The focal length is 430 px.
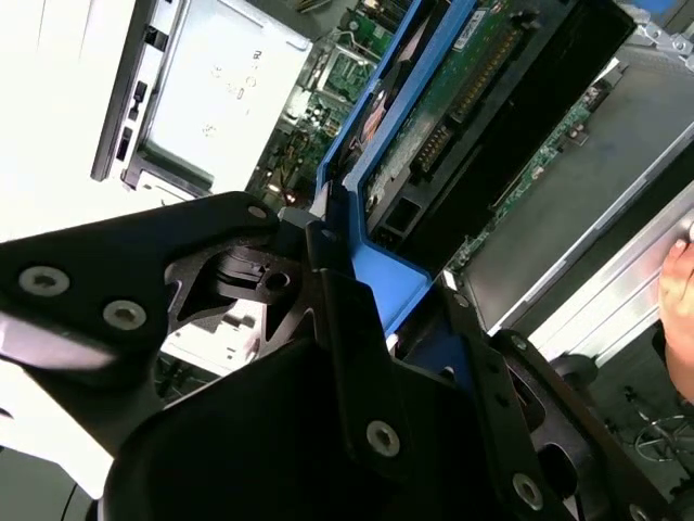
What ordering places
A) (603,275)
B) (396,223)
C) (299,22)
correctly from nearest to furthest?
(396,223)
(299,22)
(603,275)

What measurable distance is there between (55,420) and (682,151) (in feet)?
1.154

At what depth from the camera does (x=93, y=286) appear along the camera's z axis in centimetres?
6.9

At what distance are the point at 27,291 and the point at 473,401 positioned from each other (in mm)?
80

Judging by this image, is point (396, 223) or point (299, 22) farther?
point (299, 22)

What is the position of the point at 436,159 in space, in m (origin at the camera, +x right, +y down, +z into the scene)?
(0.026, -0.028, 0.121)

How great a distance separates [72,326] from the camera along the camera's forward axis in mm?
62

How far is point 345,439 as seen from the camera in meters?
0.063

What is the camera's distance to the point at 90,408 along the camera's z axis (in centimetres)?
6.3

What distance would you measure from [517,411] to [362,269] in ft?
0.189

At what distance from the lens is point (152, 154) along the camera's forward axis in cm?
30.7

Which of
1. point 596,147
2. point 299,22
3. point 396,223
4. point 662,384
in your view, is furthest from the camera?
point 662,384

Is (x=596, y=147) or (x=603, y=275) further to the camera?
(x=603, y=275)

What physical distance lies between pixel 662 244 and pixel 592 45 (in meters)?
0.503

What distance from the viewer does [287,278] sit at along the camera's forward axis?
111mm

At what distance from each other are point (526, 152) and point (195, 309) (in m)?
0.094

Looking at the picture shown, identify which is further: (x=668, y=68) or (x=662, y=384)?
(x=662, y=384)

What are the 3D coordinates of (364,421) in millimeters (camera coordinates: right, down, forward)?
(3, 25, 67)

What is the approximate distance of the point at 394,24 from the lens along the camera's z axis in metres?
0.378

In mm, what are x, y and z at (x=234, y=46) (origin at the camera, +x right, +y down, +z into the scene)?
(-70, -134, 269)

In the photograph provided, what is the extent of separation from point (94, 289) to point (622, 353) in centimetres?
190.4

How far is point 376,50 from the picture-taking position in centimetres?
39.4

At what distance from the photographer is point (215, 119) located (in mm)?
294
